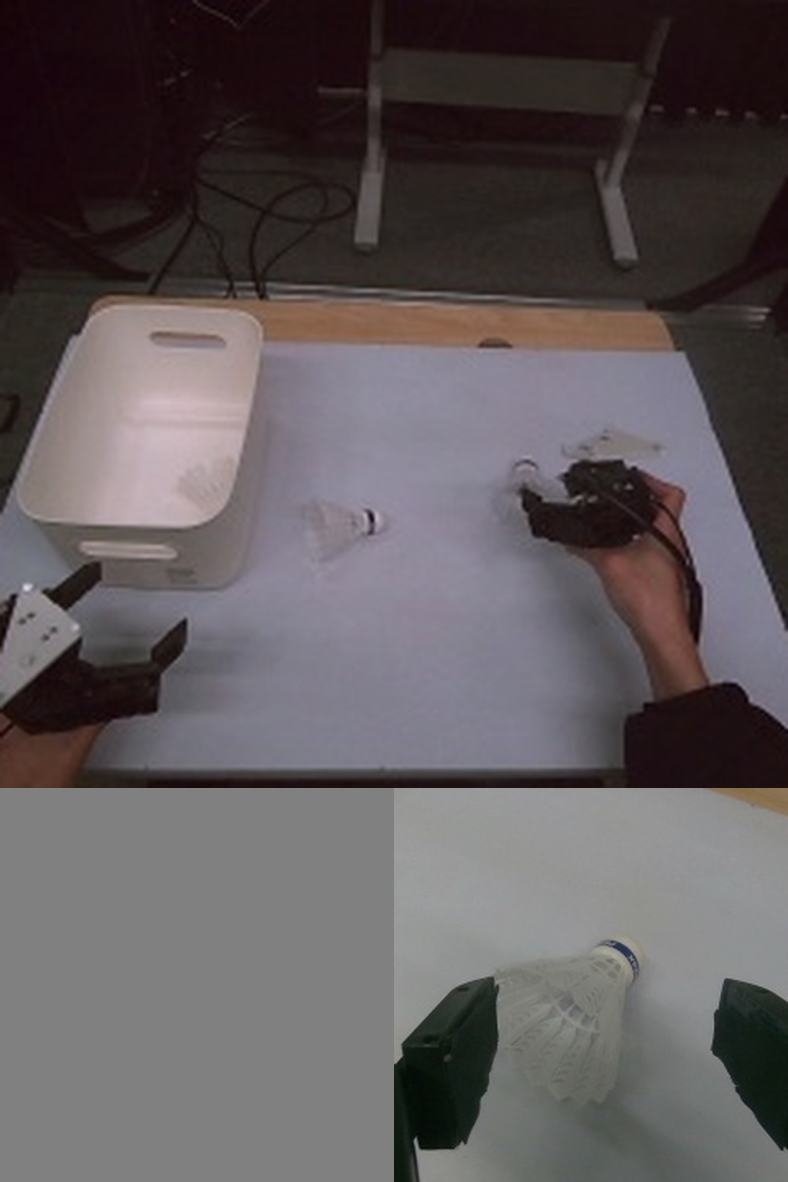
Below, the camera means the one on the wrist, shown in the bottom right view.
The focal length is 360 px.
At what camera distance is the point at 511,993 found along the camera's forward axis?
0.173m

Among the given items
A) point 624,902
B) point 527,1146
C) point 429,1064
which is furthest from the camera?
point 624,902

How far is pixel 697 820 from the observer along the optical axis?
0.265 meters

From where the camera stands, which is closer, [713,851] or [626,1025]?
[626,1025]

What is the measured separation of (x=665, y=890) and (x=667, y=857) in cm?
3.0

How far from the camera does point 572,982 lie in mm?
173

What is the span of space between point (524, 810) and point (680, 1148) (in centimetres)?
23.0

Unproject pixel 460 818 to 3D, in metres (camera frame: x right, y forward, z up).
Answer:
(-0.089, 0.236, 0.113)

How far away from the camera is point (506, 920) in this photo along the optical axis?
20.1cm

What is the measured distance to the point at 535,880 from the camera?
0.714 feet

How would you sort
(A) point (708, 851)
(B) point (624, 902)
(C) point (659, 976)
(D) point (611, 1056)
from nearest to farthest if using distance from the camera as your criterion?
(D) point (611, 1056) → (C) point (659, 976) → (B) point (624, 902) → (A) point (708, 851)

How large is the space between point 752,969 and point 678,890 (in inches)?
2.61

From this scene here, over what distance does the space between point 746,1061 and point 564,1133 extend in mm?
92

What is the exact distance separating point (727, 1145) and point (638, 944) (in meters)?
0.103

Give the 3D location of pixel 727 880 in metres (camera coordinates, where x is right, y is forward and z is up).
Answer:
(0.090, 0.239, 0.069)

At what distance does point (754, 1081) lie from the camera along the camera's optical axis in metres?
0.085

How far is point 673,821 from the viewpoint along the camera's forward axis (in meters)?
0.261

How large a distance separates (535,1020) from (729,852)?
0.599 feet

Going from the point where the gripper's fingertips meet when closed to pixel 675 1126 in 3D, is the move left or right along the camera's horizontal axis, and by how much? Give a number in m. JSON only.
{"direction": "right", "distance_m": 0.035}

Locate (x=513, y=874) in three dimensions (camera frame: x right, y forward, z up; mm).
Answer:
(-48, 218, 69)

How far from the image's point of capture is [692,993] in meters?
0.194

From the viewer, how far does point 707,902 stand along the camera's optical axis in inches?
8.95

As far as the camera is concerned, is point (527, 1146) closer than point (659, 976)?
Yes

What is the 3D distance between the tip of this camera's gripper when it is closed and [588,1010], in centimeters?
6.3

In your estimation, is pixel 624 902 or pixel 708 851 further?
pixel 708 851

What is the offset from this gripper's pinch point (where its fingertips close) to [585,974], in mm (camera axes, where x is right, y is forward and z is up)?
(-5, 59, 11)

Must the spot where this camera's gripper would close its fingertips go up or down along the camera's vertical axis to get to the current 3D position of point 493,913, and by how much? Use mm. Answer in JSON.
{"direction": "up", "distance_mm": 47}
